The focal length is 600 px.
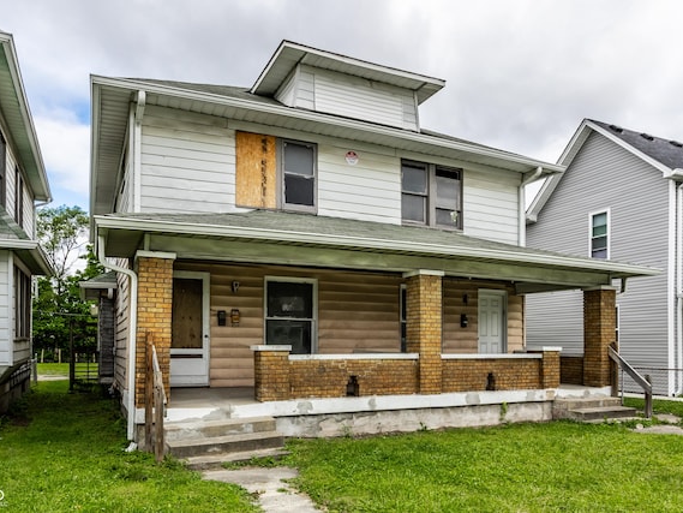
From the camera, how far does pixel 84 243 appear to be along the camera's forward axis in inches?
1688

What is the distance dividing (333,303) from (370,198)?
214 centimetres

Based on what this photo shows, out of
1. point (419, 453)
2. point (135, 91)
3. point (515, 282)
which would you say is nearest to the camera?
point (419, 453)

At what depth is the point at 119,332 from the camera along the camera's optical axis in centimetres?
1385

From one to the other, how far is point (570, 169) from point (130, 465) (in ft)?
55.3

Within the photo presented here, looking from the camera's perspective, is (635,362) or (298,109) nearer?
(298,109)

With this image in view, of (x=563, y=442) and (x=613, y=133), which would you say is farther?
(x=613, y=133)

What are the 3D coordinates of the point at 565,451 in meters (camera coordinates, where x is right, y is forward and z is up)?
(2.94, 7.75, -2.55)

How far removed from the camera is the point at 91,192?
15279 mm

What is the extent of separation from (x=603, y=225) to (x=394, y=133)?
9.85 m

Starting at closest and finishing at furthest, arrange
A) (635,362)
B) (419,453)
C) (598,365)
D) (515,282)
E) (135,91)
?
(419,453) < (135,91) < (598,365) < (515,282) < (635,362)

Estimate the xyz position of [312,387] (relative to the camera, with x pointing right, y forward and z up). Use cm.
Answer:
(-41, 851, -187)

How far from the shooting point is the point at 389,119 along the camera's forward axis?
12.4m

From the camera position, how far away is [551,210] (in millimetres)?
19994

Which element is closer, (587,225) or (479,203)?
(479,203)

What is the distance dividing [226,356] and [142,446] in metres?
3.24

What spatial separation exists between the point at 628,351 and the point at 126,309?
44.4 ft

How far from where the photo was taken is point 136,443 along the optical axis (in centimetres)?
747

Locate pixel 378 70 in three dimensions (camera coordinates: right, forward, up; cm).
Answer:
(76, 1206, 377)

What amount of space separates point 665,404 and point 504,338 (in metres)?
3.77

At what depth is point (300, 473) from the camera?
649 cm

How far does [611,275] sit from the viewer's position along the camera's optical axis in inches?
445

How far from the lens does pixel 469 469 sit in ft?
21.9
